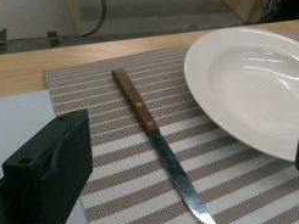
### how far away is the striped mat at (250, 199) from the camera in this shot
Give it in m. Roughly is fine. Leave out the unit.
0.23

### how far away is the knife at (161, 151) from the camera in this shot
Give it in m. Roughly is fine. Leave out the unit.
0.25

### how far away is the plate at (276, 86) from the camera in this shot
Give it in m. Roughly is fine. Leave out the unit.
0.33

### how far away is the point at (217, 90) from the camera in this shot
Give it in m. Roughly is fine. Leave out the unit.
0.30

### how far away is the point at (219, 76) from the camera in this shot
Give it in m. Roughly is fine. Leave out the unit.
0.32

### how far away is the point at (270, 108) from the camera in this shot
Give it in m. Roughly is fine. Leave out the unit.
0.30

